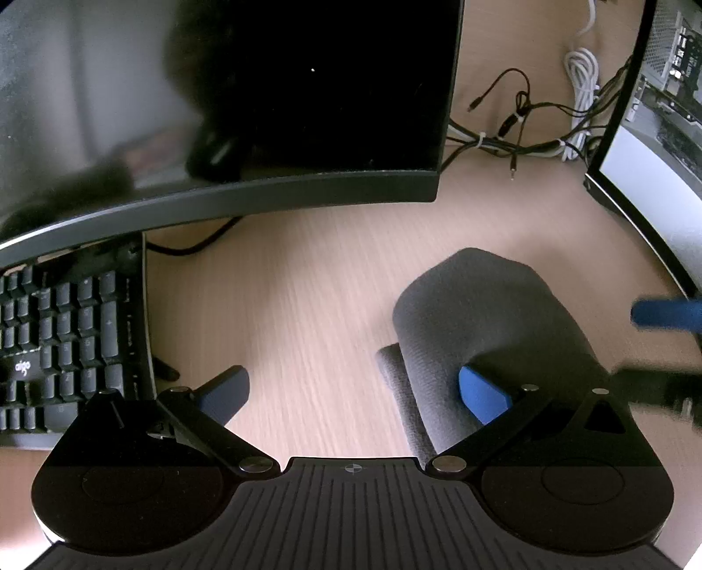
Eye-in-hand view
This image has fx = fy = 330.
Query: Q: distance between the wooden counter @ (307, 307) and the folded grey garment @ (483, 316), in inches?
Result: 4.8 in
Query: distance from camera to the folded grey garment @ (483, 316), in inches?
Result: 5.7 in
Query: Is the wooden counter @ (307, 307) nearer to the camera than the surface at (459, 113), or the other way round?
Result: the wooden counter @ (307, 307)
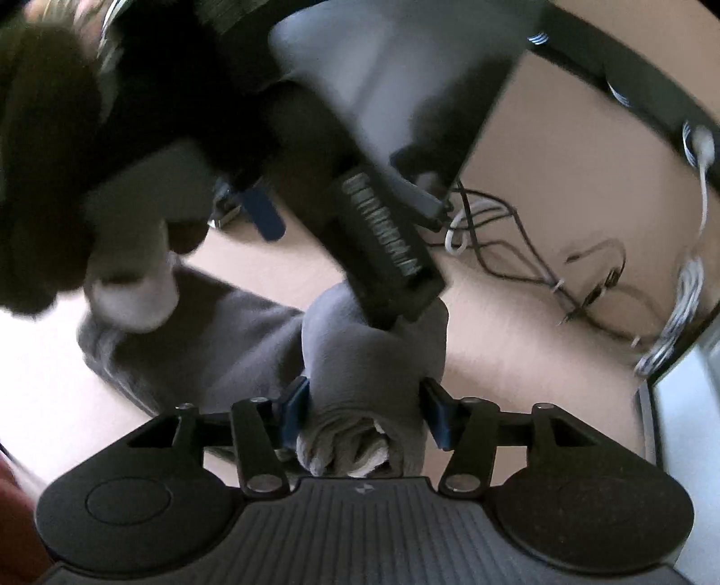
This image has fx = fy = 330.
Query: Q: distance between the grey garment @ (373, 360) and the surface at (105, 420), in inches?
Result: 8.3 in
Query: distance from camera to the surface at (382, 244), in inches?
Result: 4.7 in
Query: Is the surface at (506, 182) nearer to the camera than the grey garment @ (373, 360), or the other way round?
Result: the grey garment @ (373, 360)
